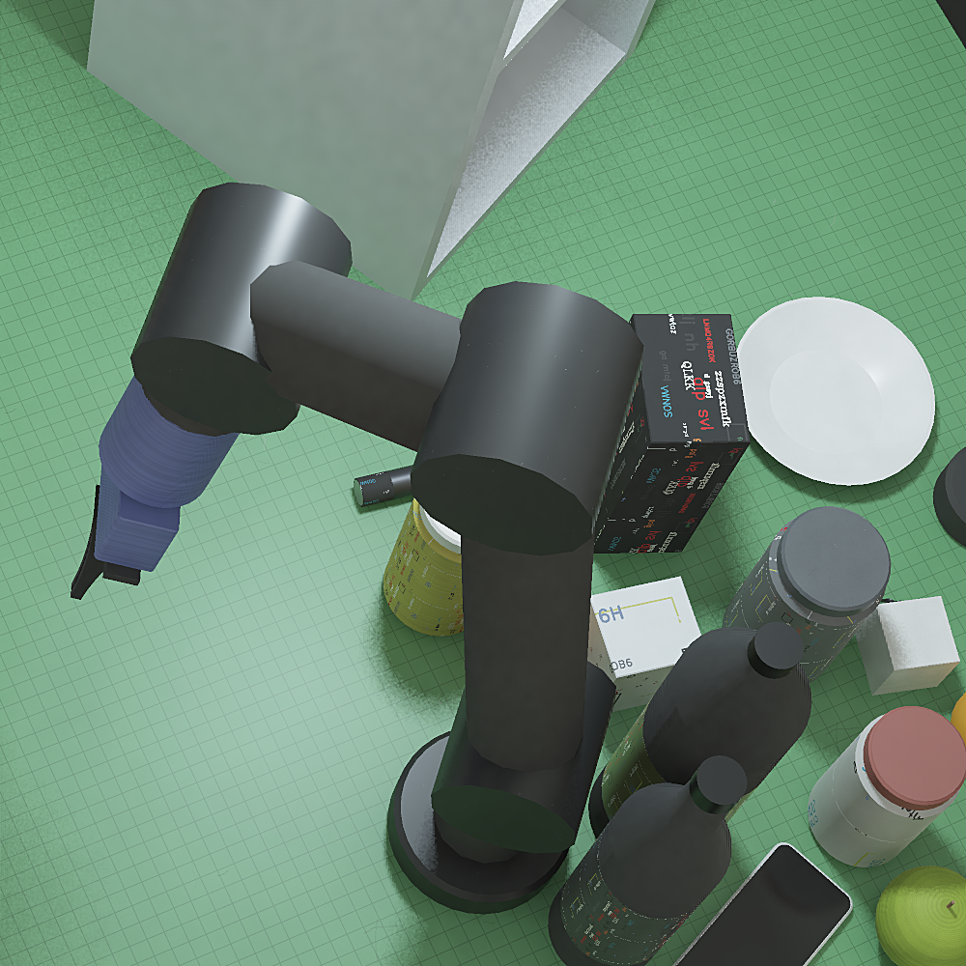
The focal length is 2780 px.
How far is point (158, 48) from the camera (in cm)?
199.4
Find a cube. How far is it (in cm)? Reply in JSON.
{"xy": [907, 645], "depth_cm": 194.8}
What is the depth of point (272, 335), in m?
1.446
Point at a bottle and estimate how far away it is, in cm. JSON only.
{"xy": [648, 869], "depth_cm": 167.8}
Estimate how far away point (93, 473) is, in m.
1.941
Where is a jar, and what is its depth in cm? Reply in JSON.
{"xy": [816, 582], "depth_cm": 184.9}
